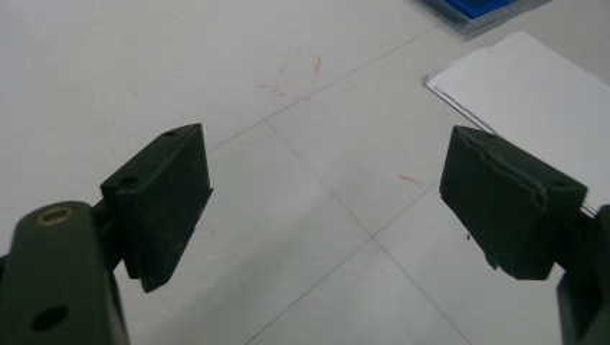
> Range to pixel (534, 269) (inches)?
approx. 2.8 inches
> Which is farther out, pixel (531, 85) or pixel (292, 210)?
pixel (531, 85)
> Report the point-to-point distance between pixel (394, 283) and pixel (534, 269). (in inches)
approx. 3.2 inches
